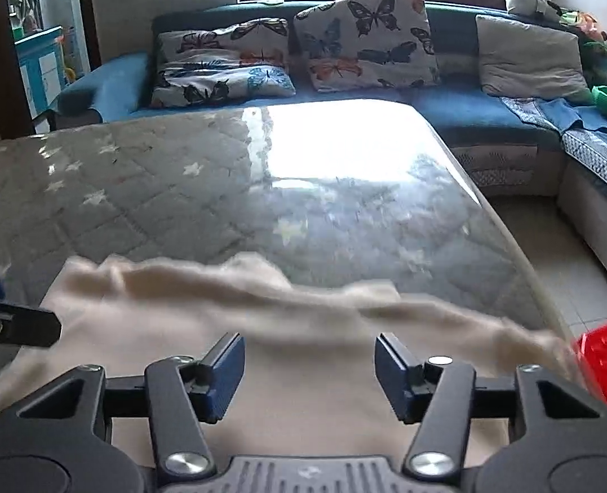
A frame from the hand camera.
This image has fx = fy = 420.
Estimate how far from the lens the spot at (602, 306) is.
106.2 cm.
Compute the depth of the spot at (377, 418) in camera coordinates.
15.7 cm.
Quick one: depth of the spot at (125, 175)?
39.1 cm.
